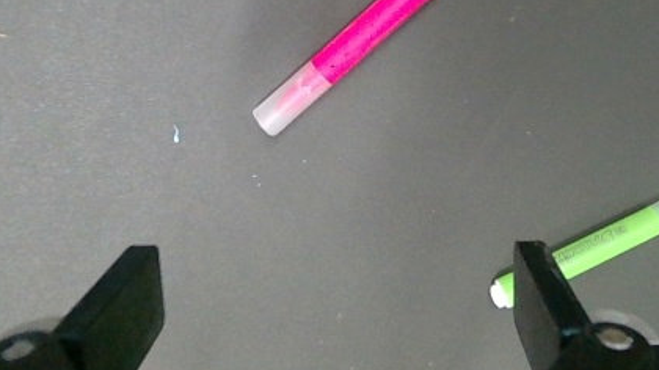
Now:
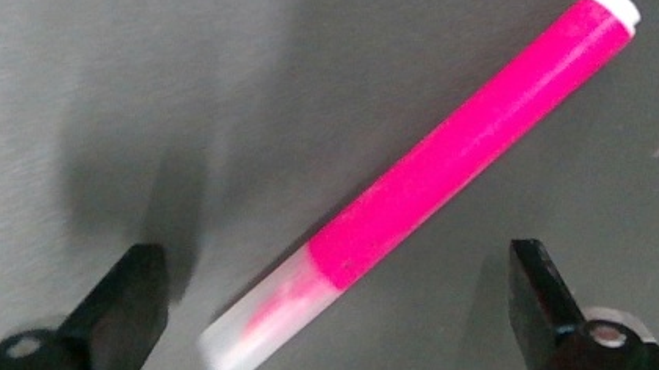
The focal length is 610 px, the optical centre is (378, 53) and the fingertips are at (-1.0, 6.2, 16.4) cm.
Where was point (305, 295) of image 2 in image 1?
[311, 85]
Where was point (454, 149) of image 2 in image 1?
[384, 11]
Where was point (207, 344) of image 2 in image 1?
[257, 114]
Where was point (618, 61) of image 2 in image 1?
out of view
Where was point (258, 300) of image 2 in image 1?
[284, 91]
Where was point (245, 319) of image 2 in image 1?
[277, 100]
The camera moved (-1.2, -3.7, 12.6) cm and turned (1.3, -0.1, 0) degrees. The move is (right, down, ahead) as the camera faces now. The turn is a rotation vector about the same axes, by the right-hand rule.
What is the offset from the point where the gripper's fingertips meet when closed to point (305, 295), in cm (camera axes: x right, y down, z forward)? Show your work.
Same point in image 1: (311, 85)
Lens distortion: small
Without the rotation = (311, 85) rotated by (-1.3, 0.1, 0) degrees = (312, 99)
Parallax in y = 99 - 295 = -196 px
Pixels from centre = 99 - 53 = 46 px
Depth = (focal length · move down - pixels from centre · move ahead) / parallax = (610 · (-3.7) - 46 · 12.6) / (-196) = (-2257 - 579.6) / (-196) = -2836.6 / (-196) = 14.5 cm
Right of the camera = (x - centre x) · depth / focal length = (305 - 378) · 14.5 / 610 = -1.7 cm
Down from the camera = (y - centre y) · depth / focal length = (295 - 53) · 14.5 / 610 = 5.8 cm
From the fingertips = (right, down, depth) - fingertips = (-1.7, 5.8, 14.5) - (-1.0, 6.2, 16.4) = (-0.7, -0.4, -1.9) cm
Is that point where the fingertips would close? yes
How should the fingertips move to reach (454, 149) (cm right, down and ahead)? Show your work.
Same point in image 1: (384, 11)
Lens distortion: small
Without the rotation = (384, 11) rotated by (-1.3, 0.1, 0) degrees = (385, 25)
Parallax in y = 25 - 149 = -124 px
Pixels from centre = 25 - 53 = -28 px
Depth = (focal length · move down - pixels from centre · move ahead) / parallax = (610 · (-3.7) - (-28) · 12.6) / (-124) = (-2257 - (-352.8)) / (-124) = -1904.2 / (-124) = 15.4 cm
Right of the camera = (x - centre x) · depth / focal length = (454 - 378) · 15.4 / 610 = 1.9 cm
Down from the camera = (y - centre y) · depth / focal length = (149 - 53) · 15.4 / 610 = 2.4 cm
From the fingertips = (right, down, depth) - fingertips = (1.9, 2.4, 15.4) - (-1.0, 6.2, 16.4) = (2.9, -3.8, -1.0) cm
Is that point where the fingertips would close? no
